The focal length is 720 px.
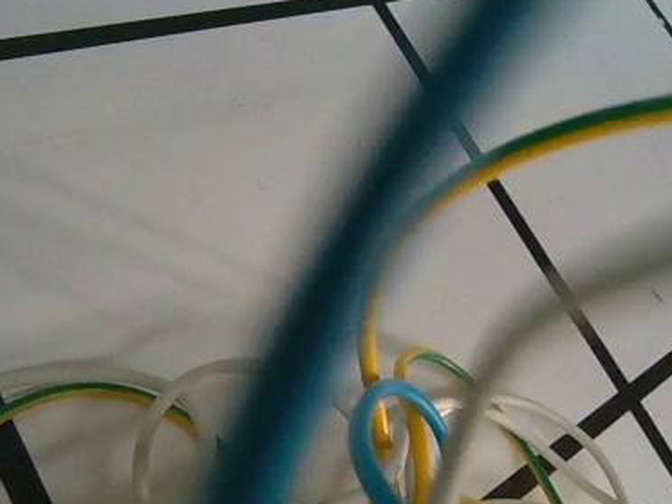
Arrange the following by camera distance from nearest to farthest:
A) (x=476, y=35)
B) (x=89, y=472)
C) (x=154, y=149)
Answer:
(x=89, y=472)
(x=154, y=149)
(x=476, y=35)

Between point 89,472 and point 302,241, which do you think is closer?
point 89,472

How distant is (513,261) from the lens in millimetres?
139

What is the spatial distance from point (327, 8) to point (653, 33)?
10.6 centimetres

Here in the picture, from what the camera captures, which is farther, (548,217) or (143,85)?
(548,217)

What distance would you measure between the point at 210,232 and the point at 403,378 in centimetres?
3.9

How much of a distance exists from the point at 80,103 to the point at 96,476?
0.058 m

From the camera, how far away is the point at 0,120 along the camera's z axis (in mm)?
110

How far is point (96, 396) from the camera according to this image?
0.098 meters

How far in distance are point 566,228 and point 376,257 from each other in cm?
4.8

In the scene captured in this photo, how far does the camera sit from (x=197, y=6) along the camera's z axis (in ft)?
0.446

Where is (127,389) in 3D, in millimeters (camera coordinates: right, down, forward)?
(-29, 19, 100)

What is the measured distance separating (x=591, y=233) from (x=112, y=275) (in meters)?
0.099

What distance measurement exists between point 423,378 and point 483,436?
0.047ft

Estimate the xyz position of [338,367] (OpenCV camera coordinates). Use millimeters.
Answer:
(1, 18, 113)

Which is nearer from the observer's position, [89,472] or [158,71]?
[89,472]

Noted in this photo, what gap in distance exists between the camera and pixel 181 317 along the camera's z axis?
108 millimetres

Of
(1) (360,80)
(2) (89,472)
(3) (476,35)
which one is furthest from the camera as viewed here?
(3) (476,35)

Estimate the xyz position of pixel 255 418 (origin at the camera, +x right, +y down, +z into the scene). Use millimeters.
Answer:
(-12, 24, 104)

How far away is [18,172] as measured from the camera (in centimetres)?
10.8

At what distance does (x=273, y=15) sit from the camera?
14.3 cm

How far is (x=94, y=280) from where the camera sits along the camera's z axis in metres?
0.105

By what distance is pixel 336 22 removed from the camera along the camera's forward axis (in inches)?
5.88
